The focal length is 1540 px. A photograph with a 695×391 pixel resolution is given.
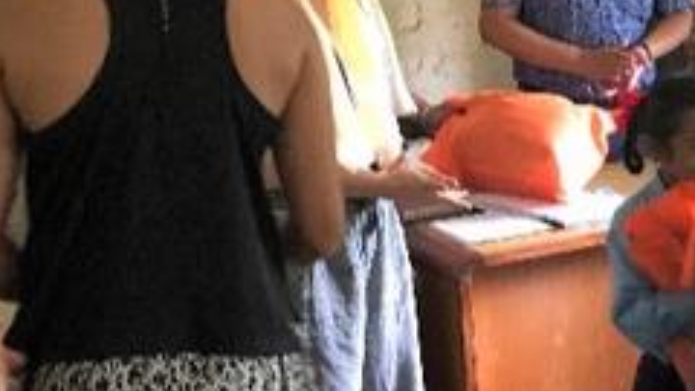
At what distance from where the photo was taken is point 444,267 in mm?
2947

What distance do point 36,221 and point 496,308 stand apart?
4.54 ft

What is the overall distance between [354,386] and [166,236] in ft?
3.10

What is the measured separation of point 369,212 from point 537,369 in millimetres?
644

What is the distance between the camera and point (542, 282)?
3.04 meters

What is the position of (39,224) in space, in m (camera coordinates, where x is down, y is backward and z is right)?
(0.03, -1.79, -0.35)

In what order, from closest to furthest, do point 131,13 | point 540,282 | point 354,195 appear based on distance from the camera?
1. point 131,13
2. point 354,195
3. point 540,282

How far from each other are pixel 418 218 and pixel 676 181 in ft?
2.54

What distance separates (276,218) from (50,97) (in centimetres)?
35

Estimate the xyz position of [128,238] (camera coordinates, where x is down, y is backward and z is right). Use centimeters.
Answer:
(5, -176, -24)

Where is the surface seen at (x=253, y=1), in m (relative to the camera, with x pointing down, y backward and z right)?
(-0.23, -1.79, -0.11)

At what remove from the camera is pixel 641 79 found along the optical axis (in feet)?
10.8

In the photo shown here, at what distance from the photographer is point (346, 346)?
2622mm

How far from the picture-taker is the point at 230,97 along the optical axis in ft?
5.81

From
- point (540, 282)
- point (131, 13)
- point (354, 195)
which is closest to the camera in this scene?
point (131, 13)

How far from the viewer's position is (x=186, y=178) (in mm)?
1765

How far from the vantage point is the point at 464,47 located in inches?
156

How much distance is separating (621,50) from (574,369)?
27.9 inches

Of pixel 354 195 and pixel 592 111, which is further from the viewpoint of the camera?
pixel 592 111

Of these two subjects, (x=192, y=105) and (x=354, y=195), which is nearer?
(x=192, y=105)

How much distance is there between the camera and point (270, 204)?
191cm

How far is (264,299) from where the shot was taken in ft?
6.04

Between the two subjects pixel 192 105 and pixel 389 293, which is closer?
pixel 192 105
